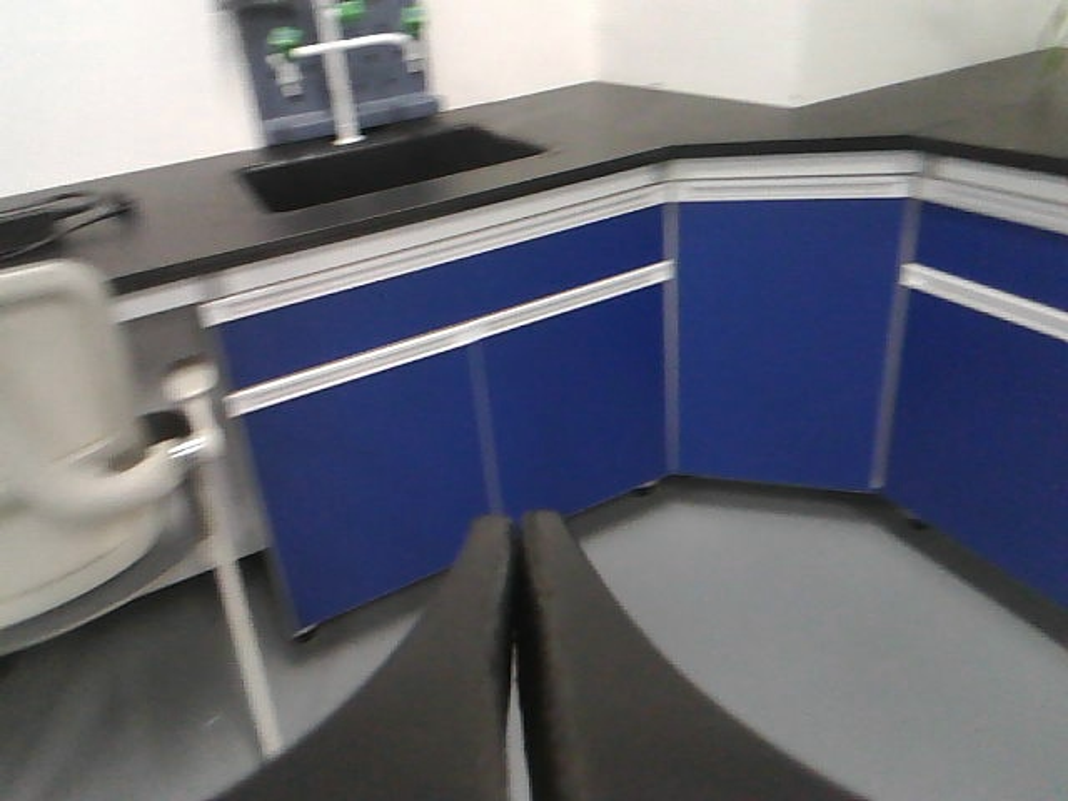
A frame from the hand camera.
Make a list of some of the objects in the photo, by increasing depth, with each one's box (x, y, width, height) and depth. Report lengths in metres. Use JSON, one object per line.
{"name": "blue kitchen cabinet", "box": [916, 204, 152, 106], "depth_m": 1.172}
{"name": "blue kitchen cabinet", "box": [220, 209, 442, 178], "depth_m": 1.197}
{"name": "blue kitchen cabinet", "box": [886, 292, 182, 314], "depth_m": 1.332}
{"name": "blue kitchen cabinet", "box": [244, 350, 245, 277], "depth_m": 1.358}
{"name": "blue kitchen cabinet", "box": [679, 199, 225, 292], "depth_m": 1.435}
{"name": "blue kitchen cabinet", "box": [482, 287, 184, 229], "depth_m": 1.473}
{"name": "black sink", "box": [240, 127, 304, 85], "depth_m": 1.521}
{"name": "metal faucet", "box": [287, 0, 135, 145], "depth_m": 1.608}

